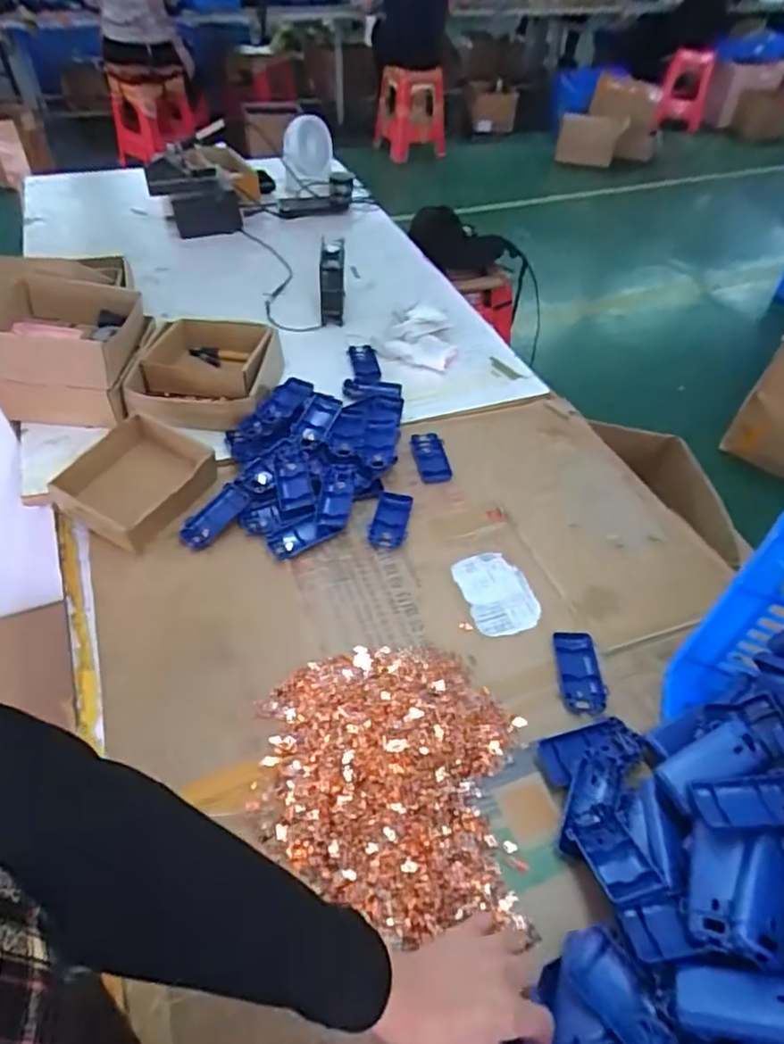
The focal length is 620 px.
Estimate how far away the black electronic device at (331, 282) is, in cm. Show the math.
Edges: (331, 241), (331, 324)
Real size ≈ 15.0 cm
Apparent size = 324 − 241 = 83 px
Depth = focal length × real size / apparent size = 620 × 15.0 / 83 = 112.0 cm
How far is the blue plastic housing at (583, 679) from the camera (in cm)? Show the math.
Edges: (573, 632), (587, 716)
Real size ≈ 9.3 cm
Apparent size = √((587 − 573)² + (716 − 632)²) = 85 px
Depth = focal length × real size / apparent size = 620 × 9.3 / 85 = 67.8 cm
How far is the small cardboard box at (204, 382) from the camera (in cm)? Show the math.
Edges: (126, 375), (282, 375)
Real size ≈ 23.4 cm
Apparent size = 282 − 126 = 156 px
Depth = focal length × real size / apparent size = 620 × 23.4 / 156 = 93.0 cm
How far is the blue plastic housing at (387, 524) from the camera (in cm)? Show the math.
Edges: (395, 493), (384, 549)
Real size ≈ 7.5 cm
Apparent size = √((395 − 384)² + (549 − 493)²) = 57 px
Depth = focal length × real size / apparent size = 620 × 7.5 / 57 = 81.6 cm
